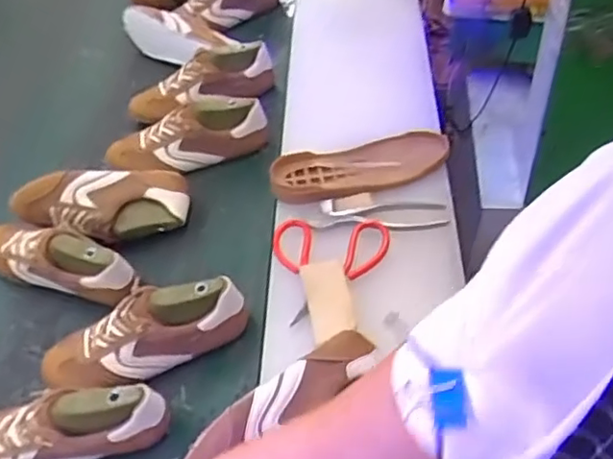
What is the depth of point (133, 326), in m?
0.72
